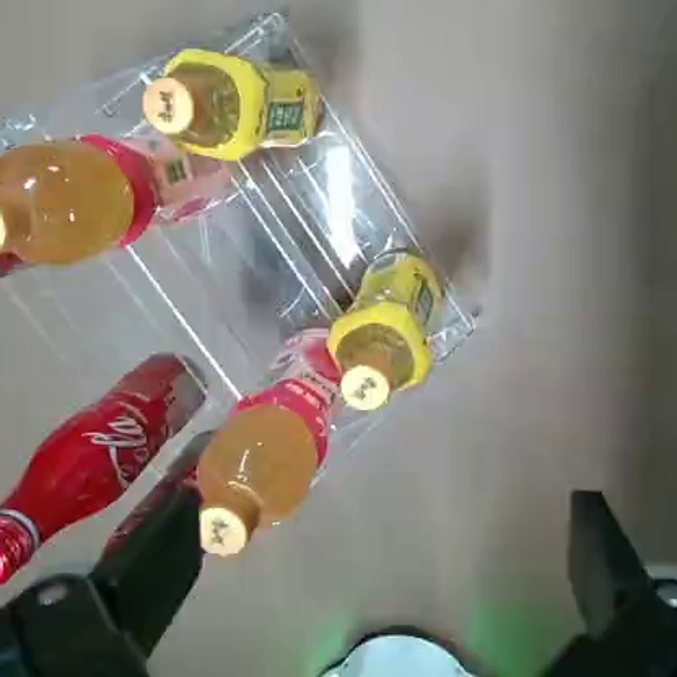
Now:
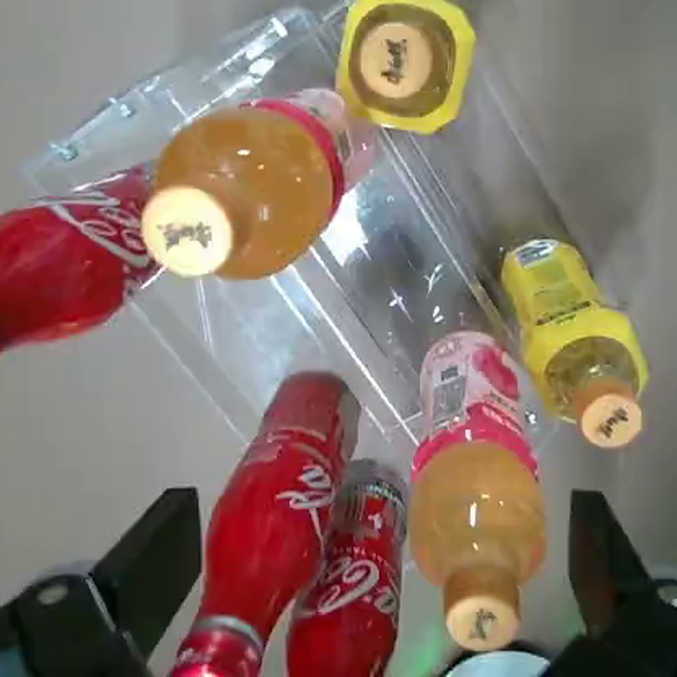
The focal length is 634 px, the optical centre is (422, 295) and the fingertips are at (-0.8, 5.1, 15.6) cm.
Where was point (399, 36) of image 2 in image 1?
[168, 88]
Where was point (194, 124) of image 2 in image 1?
[15, 151]
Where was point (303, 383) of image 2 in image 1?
[149, 361]
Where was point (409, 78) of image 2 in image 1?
[176, 118]
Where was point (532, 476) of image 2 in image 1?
[313, 435]
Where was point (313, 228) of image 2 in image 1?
[111, 231]
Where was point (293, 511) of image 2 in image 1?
[94, 446]
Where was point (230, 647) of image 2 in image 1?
[9, 531]
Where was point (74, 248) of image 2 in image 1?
out of view
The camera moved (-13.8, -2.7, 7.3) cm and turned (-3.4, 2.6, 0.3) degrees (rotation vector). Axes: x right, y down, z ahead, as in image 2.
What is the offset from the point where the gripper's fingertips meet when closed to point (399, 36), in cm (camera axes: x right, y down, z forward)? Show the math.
In image 1: (168, 88)
Lens distortion: small
Without the rotation = (168, 88) rotated by (3.4, -2.6, -0.3) degrees = (127, 42)
Shift in x = 127 - 399 = -272 px
Pixels from centre = 127 - 422 = -295 px
Depth = (focal length * move right - pixels from centre * move ahead) / shift = (634 * (-13.8) - (-295) * 7.3) / (-272) = (-8749.2 - (-2153.5)) / (-272) = -6595.7 / (-272) = 24.2 cm
Right of the camera = (x - centre x) * depth / focal length = (399 - 422) * 24.2 / 634 = -0.9 cm
Down from the camera = (y - centre y) * depth / focal length = (36 - 295) * 24.2 / 634 = -9.9 cm
Offset = (right, down, depth) - fingertips = (-0.9, -9.9, 24.2) - (-0.8, 5.1, 15.6) = (-0.1, -15.0, 8.6) cm
If I closed now, would that point be between the fingertips? no
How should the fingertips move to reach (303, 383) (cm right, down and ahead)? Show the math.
In image 1: (149, 361)
Lens distortion: small
Without the rotation = (149, 361) rotated by (3.4, -2.6, -0.3) degrees = (116, 326)
Shift in x = 116 - 303 = -187 px
Pixels from centre = 116 - 422 = -306 px
Depth = (focal length * move right - pixels from centre * move ahead) / shift = (634 * (-13.8) - (-306) * 7.3) / (-187) = (-8749.2 - (-2233.8)) / (-187) = -6515.4 / (-187) = 34.8 cm
Right of the camera = (x - centre x) * depth / focal length = (303 - 422) * 34.8 / 634 = -6.5 cm
Down from the camera = (y - centre y) * depth / focal length = (383 - 295) * 34.8 / 634 = 4.8 cm
Offset = (right, down, depth) - fingertips = (-6.5, 4.8, 34.8) - (-0.8, 5.1, 15.6) = (-5.7, -0.3, 19.2) cm
If I closed now, would that point be between the fingertips? no
